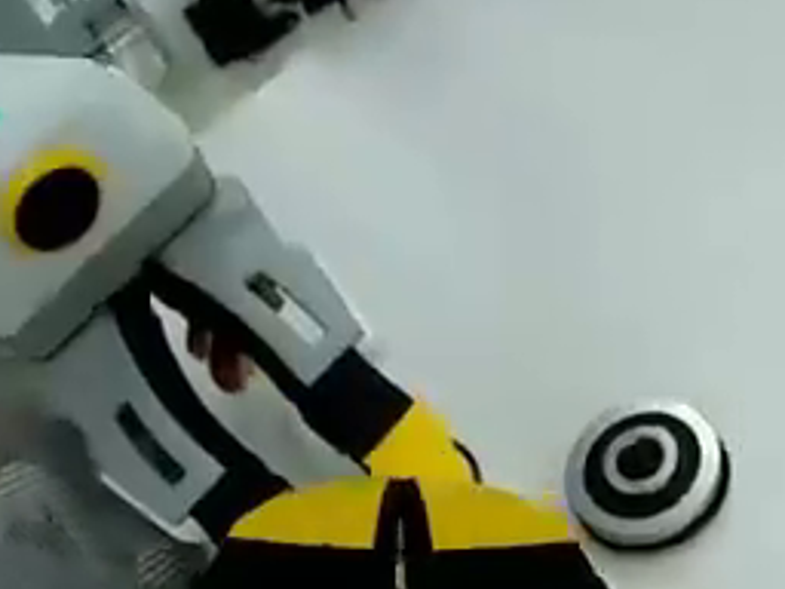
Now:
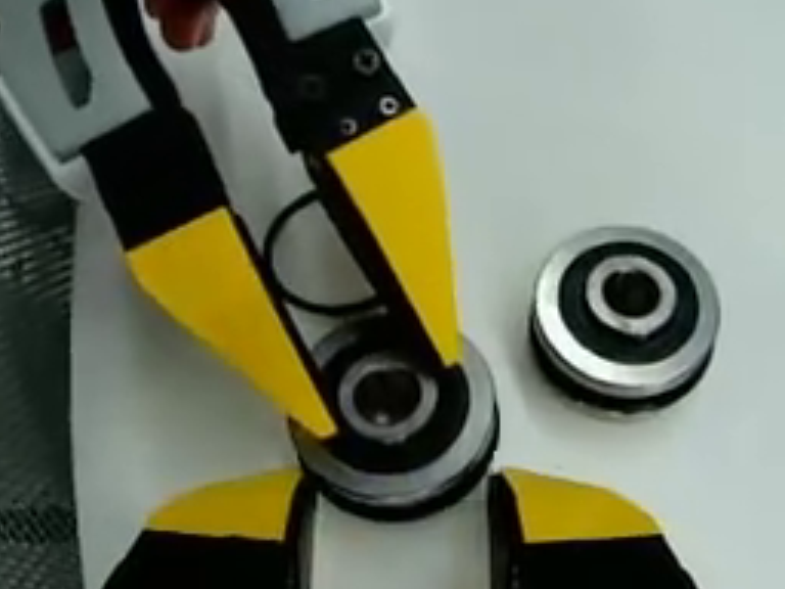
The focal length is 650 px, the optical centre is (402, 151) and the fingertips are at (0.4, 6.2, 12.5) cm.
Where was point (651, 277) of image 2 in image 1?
[654, 439]
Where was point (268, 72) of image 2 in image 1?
[302, 406]
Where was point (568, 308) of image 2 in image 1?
[595, 490]
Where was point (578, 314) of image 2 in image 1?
[604, 492]
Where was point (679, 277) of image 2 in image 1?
[677, 429]
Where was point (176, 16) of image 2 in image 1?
[221, 364]
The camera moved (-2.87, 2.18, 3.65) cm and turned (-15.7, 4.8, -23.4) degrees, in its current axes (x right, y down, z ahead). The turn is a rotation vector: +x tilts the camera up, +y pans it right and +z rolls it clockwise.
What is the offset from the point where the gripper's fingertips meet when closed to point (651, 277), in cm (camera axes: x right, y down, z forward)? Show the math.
In image 1: (654, 439)
Lens distortion: noticeable, but triangulation still works here
Corrected for the turn = (654, 439) rotated by (15.7, -4.8, 23.4) degrees = (489, 301)
Parallax in x = 489 - 651 = -162 px
Pixels from centre = 489 - 402 = 87 px
Depth = (focal length * move right - pixels from centre * move ahead) / parallax = (650 * (-2.87) - 87 * 3.65) / (-162) = (-1865.5 - 317.55) / (-162) = -2183.05 / (-162) = 13.5 cm
Right of the camera ≈ 5.5 cm
Down from the camera ≈ 2.8 cm
From the fingertips = (right, down, depth) - fingertips = (5.5, 2.8, 13.5) - (0.4, 6.2, 12.5) = (5.1, -3.4, 1.0) cm
Is that point where the fingertips would close? no
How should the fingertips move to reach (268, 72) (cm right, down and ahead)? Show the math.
In image 1: (302, 406)
Lens distortion: too large to triangulate
Depth ≈ 13.1 cm
Right of the camera = (x - centre x) * depth / focal length = (268 - 402) * 13.1 / 650 = -2.7 cm
Down from the camera = (y - centre y) * depth / focal length = (72 - 151) * 13.1 / 650 = -1.6 cm
From the fingertips = (right, down, depth) - fingertips = (-2.7, -1.6, 13.1) - (0.4, 6.2, 12.5) = (-3.1, -7.8, 0.6) cm
Is that point where the fingertips would close? no
